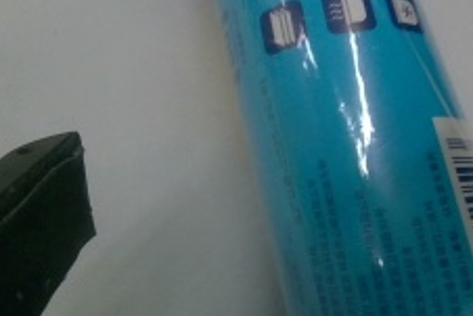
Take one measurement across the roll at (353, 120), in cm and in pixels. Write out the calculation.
Real span ≈ 4.9 cm
Edge pixels: (255, 144), (452, 98)
Apparent span = √((452 − 255)² + (144 − 98)²) = 202 px
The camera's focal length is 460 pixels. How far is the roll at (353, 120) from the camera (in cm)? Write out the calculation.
Distance from the camera = focal length × real span / apparent span = 460 × 4.9 / 202 = 11.2 cm
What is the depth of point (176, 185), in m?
0.146
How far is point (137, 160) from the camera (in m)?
0.147
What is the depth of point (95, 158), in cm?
14.5
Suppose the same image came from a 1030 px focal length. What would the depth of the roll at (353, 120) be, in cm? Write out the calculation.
Distance from the camera = focal length × real span / apparent span = 1030 × 4.9 / 202 = 25.0 cm
